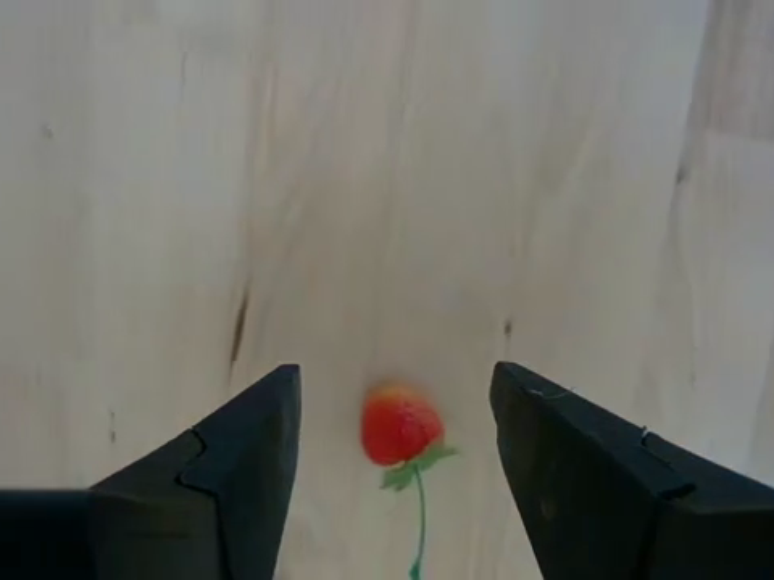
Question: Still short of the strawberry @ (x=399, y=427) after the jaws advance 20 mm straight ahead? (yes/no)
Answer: yes

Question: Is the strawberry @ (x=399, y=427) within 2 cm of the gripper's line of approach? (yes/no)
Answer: no

